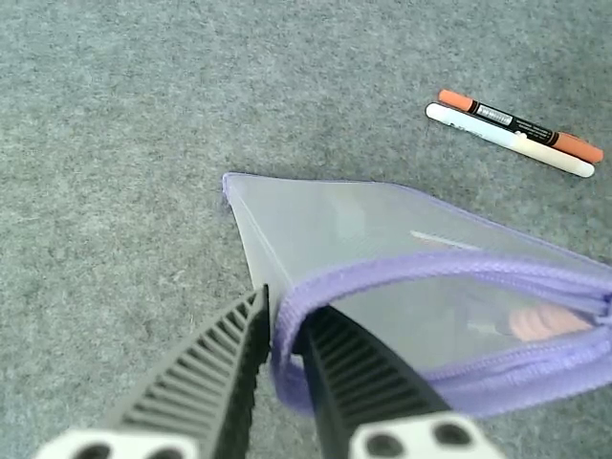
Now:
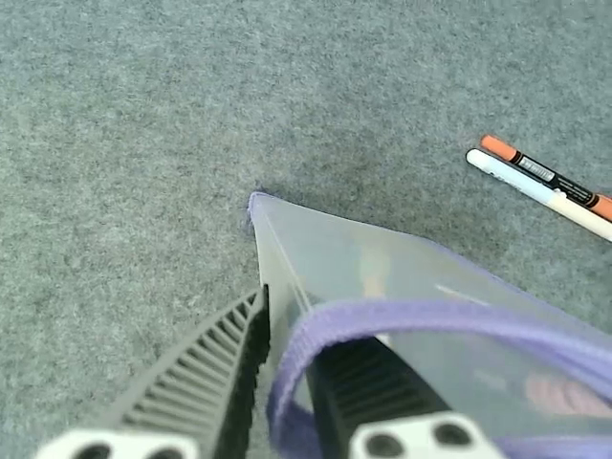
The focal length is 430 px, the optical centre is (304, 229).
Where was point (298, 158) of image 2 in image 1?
[264, 132]
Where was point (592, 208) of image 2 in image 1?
[554, 145]
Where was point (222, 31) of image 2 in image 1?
[177, 24]
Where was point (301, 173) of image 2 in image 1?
[269, 145]
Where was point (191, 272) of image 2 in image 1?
[173, 249]
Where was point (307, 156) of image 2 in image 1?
[272, 129]
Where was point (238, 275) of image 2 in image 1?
[219, 248]
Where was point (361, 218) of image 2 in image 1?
[332, 179]
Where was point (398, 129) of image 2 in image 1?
[357, 94]
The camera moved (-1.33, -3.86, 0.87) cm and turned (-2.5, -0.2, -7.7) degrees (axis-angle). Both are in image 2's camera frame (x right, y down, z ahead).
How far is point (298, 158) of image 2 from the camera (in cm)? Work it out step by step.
Match in image 1: (264, 132)
Lens distortion: small
With the camera's turn undone = (264, 132) rotated by (2.5, 0.2, 7.7) degrees = (280, 108)
Shift in y = 108 − 158 = -50 px
Pixels from centre = 108 − 229 = -121 px
Depth = (focal length × move down − pixels from centre × move ahead) / shift = (430 × (-3.86) − (-121) × 0.87) / (-50) = (-1659.8 − (-105.27)) / (-50) = -1554.53 / (-50) = 31.1 cm
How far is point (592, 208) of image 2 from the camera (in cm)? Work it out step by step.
Match in image 1: (554, 145)
Lens distortion: small
With the camera's turn undone = (554, 145) rotated by (2.5, 0.2, 7.7) degrees = (568, 160)
Shift in y = 160 − 208 = -48 px
Pixels from centre = 160 − 229 = -69 px
Depth = (focal length × move down − pixels from centre × move ahead) / shift = (430 × (-3.86) − (-69) × 0.87) / (-48) = (-1659.8 − (-60.03)) / (-48) = -1599.77 / (-48) = 33.3 cm
